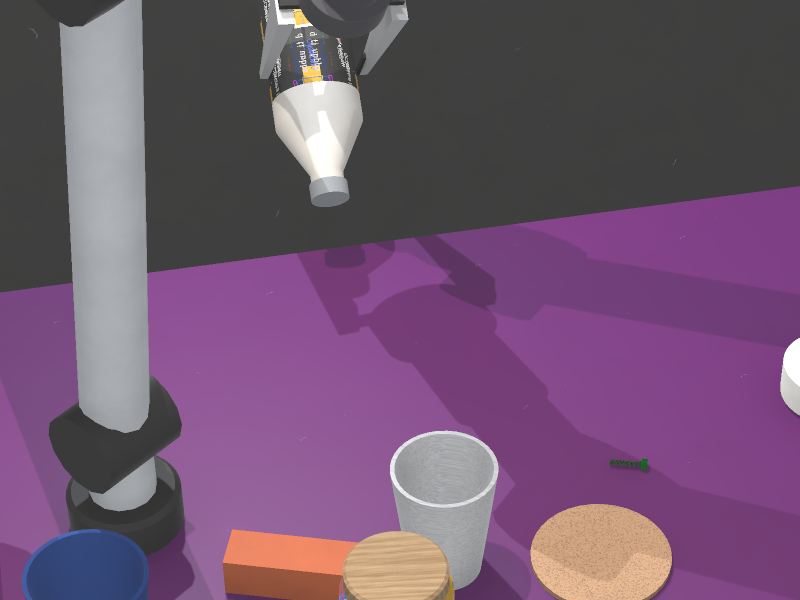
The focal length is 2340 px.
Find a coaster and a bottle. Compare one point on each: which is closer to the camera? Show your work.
Coaster: at (600, 554), depth ≈ 161.7 cm
Bottle: at (316, 105), depth ≈ 180.3 cm
Depths: 161.7 < 180.3
Answer: coaster
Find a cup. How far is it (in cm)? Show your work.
Pixel: (447, 481)
Opposite edges: (395, 499), (489, 516)
Apparent size = √((489 − 395)² + (516 − 499)²) = 96 px
Actual size ≈ 6.5 cm
Depth = focal length × actual size / apparent size = 2340 × 6.5 / 96 = 158.4 cm
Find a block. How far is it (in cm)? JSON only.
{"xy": [284, 566], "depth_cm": 157.8}
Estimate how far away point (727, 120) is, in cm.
224.4
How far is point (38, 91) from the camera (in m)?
2.075
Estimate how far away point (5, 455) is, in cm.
170.6
